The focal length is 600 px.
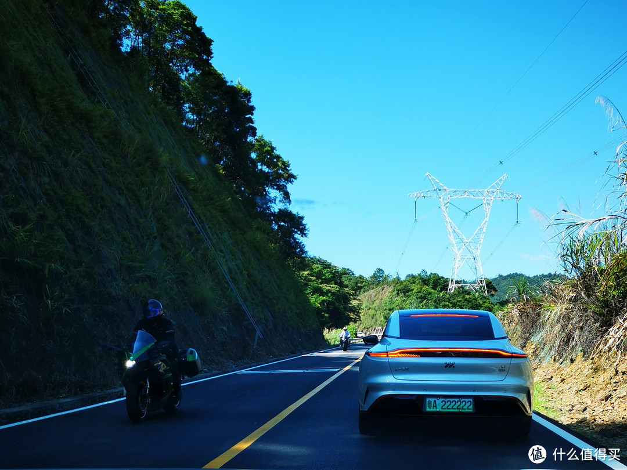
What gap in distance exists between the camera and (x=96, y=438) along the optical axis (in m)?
7.11

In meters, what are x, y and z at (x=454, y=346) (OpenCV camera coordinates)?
(1.62, 1.28, 6.88)

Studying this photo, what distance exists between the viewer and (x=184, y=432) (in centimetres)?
751

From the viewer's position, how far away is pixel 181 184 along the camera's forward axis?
94.9 feet

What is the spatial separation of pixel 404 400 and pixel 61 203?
482 inches

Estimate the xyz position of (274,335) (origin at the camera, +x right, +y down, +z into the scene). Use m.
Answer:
(-2.26, 5.77, 34.50)

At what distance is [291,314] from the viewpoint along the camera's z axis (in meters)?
42.1

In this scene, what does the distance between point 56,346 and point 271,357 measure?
18.8m

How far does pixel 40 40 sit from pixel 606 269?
2031 centimetres

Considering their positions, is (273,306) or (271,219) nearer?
(273,306)

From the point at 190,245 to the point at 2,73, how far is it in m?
11.1

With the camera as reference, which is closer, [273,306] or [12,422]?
[12,422]

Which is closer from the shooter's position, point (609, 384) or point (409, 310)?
point (409, 310)

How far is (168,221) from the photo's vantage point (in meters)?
23.7

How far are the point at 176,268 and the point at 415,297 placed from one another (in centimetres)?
5494

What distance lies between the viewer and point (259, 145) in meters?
57.5

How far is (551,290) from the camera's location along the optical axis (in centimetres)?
1543

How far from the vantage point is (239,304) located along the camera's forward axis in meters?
28.7

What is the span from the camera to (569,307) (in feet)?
43.0

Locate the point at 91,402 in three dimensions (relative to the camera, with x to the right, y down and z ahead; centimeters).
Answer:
(-401, 302, 1080)

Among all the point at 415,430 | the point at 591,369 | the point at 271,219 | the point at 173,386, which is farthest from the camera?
the point at 271,219

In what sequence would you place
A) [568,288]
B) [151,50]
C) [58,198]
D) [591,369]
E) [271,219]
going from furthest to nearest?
[271,219]
[151,50]
[58,198]
[568,288]
[591,369]

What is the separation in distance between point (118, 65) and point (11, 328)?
74.2 feet
